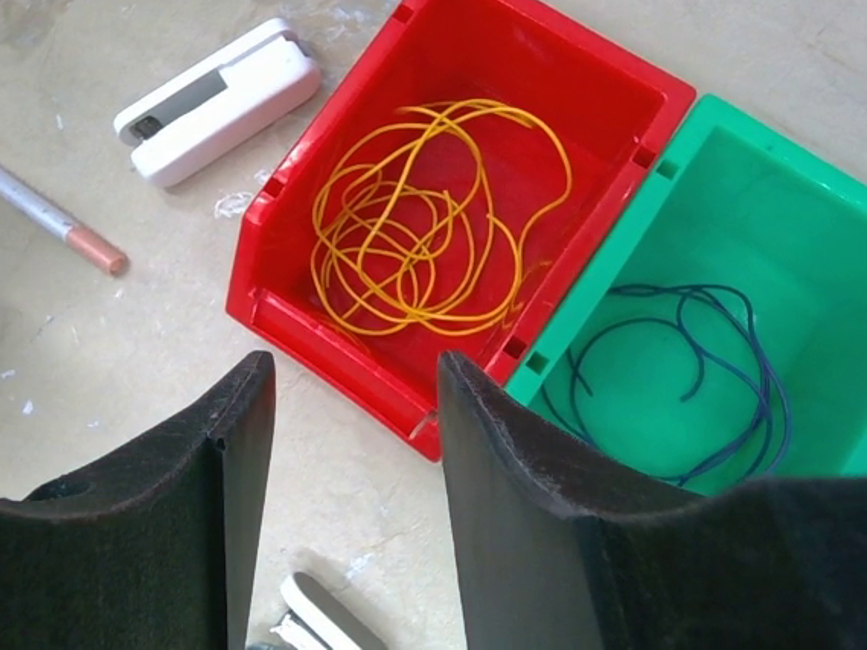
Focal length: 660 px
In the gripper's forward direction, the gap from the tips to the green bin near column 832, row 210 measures ten centimetres.
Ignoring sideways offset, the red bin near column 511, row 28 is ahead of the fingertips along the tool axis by seventeen centimetres.
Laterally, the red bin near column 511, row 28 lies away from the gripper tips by six centimetres to the right.
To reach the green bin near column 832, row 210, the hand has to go right.
